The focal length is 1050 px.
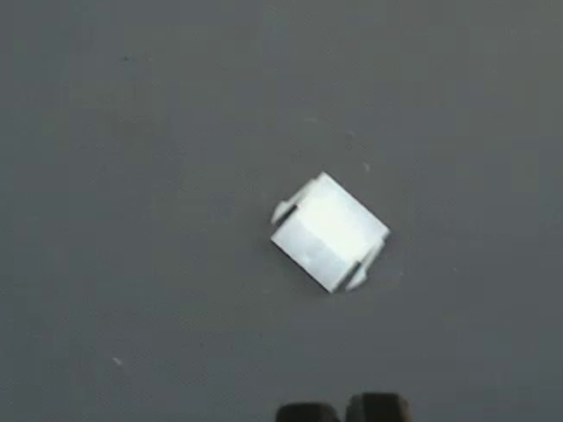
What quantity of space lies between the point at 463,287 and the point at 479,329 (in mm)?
12

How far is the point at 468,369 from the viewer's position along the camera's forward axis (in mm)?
297

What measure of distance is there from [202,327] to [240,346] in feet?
0.040

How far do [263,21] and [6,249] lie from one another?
0.100m

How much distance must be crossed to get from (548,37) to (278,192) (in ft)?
0.288

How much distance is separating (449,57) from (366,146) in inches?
1.35

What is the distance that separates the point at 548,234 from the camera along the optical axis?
11.62 inches

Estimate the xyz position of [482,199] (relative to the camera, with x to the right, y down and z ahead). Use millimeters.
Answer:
(57, -3, 297)

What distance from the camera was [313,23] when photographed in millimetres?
300

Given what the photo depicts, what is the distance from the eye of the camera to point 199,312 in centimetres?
30.3

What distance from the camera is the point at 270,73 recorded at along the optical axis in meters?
0.301

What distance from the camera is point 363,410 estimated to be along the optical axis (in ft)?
0.525

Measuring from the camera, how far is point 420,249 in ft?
0.978

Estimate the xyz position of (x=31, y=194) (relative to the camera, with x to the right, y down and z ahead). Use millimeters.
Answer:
(-73, -5, 306)

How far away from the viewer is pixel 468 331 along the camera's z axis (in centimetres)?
29.7

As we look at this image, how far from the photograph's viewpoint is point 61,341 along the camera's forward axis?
1.004 feet

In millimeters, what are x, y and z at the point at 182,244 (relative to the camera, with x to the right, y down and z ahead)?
(-29, 10, 303)

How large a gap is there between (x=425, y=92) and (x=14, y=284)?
0.131m
